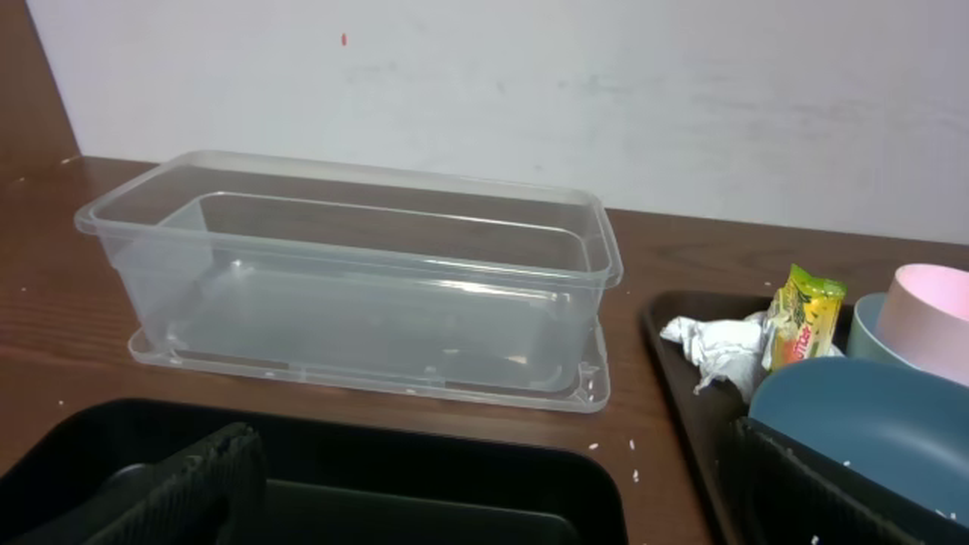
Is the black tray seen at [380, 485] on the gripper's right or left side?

Left.

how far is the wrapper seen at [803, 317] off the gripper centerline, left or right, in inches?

Right 8.9 inches.

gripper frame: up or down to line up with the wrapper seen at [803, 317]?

Down.

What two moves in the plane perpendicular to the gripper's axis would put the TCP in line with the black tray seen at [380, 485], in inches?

Left 2.2 inches, down 5.5 inches.

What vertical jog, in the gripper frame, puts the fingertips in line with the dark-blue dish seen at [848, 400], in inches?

Down 5.4 inches.

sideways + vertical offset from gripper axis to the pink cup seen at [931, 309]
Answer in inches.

Right 10.8 inches, down 3.2 inches.

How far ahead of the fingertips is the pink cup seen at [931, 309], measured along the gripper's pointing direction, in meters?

0.191 meters.

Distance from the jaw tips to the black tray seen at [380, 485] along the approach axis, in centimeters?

11.1 centimeters.

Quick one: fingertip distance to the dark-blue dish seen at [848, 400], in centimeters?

32.0 centimeters.

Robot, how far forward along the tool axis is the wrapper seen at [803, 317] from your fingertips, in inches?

9.0 inches.

